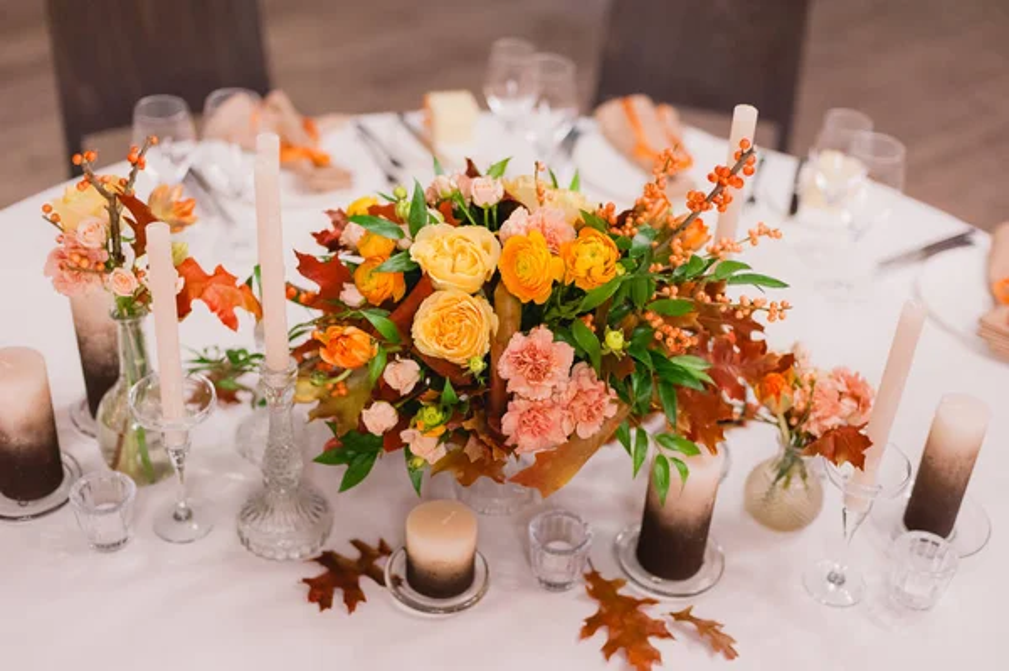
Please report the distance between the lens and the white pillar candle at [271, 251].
I'd estimate 151.3 centimeters.
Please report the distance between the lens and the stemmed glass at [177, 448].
I'd estimate 162.1 centimeters.
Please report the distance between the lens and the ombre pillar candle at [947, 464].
I'd estimate 170.8 centimeters.
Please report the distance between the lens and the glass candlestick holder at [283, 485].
I'd estimate 166.1 centimeters.
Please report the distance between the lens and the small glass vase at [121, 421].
I'd estimate 170.9 centimeters.
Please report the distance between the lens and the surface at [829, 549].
I'd estimate 171.4 centimeters.
